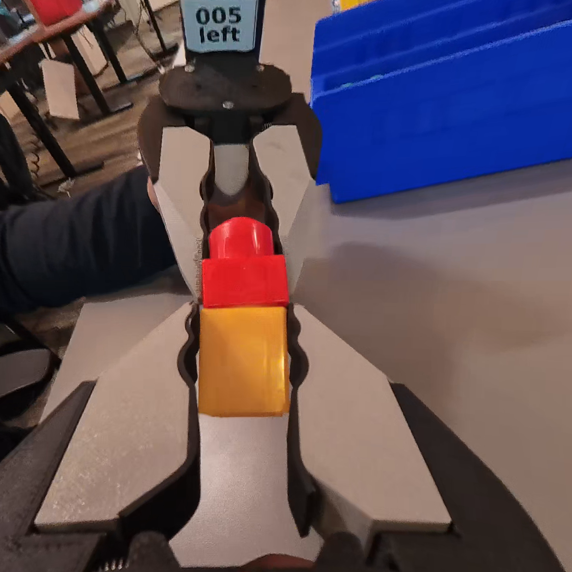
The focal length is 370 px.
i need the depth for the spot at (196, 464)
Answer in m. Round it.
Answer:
Roughly 0.07m from the viewpoint.
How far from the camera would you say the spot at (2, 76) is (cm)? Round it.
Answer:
Somewhere near 203cm.
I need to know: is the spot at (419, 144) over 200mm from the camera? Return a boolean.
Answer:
true
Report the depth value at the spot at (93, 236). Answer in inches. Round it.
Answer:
It's roughly 13in from the lens.
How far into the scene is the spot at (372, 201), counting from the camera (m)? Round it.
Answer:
I'd say 0.38m.
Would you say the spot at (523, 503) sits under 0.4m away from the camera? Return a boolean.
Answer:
true
